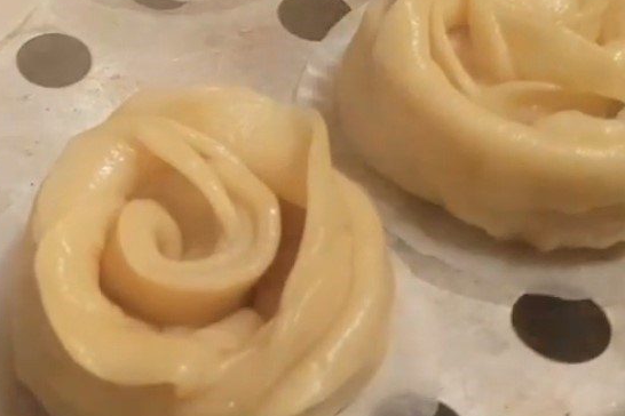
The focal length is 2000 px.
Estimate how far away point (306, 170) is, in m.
0.344
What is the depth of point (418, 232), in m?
0.380
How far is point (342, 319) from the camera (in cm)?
33.7
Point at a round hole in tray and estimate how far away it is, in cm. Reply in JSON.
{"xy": [561, 327], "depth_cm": 37.6}
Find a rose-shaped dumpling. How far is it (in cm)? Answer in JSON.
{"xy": [199, 284], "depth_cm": 33.0}
